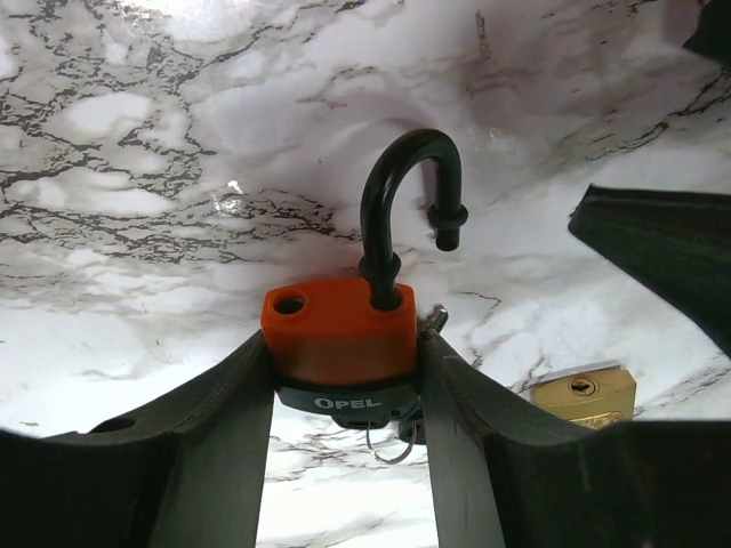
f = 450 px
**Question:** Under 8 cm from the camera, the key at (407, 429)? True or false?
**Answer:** False

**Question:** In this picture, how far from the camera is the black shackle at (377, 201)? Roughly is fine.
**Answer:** 10 cm

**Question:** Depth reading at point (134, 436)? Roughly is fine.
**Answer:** 6 cm

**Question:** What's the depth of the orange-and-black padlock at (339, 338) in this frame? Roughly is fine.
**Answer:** 12 cm

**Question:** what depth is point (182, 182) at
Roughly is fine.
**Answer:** 12 cm

